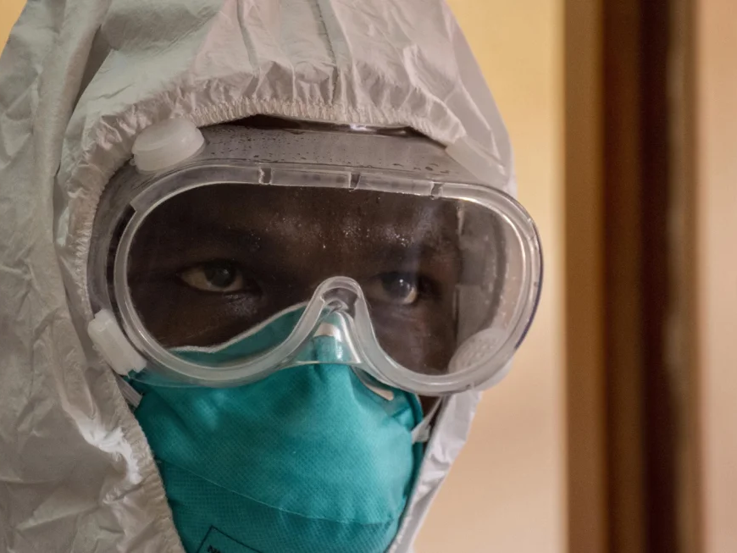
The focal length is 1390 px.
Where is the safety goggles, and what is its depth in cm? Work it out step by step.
Location: (313, 264)
Endpoints: (93, 258), (539, 271)
Size in pixels = √((539 - 93)² + (271 - 258)²) = 446 px
Physical size ≈ 16.5 cm
Distance from the camera = focal length × physical size / size in pixels = 1390 × 16.5 / 446 = 51.4 cm
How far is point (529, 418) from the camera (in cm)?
68.5
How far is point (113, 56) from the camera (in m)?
0.505
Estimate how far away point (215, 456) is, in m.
0.487
